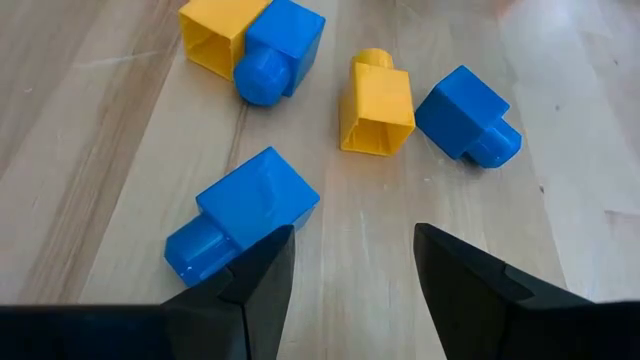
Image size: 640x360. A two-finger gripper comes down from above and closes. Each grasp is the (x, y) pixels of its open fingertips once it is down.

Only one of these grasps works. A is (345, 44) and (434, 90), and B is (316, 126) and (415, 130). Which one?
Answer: B

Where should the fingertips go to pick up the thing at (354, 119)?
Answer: [[316, 88], [417, 139]]

